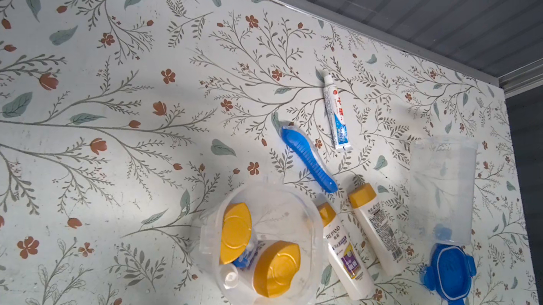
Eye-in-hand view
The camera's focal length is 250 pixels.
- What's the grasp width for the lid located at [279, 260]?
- About 27 millimeters.
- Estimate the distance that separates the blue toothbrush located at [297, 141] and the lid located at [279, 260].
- About 187 millimeters.
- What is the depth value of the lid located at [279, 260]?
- About 176 millimeters.
